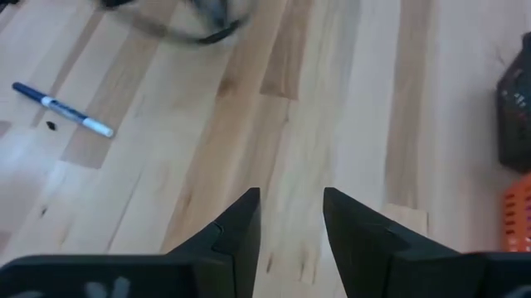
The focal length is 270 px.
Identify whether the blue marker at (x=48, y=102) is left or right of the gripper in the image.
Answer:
Left.
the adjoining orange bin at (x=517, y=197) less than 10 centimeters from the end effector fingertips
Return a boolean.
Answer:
False
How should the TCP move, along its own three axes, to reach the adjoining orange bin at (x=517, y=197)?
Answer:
7.1 inches right, 2.0 inches down, 3.3 inches forward.
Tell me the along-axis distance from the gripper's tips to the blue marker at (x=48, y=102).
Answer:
Approximately 7.4 inches.
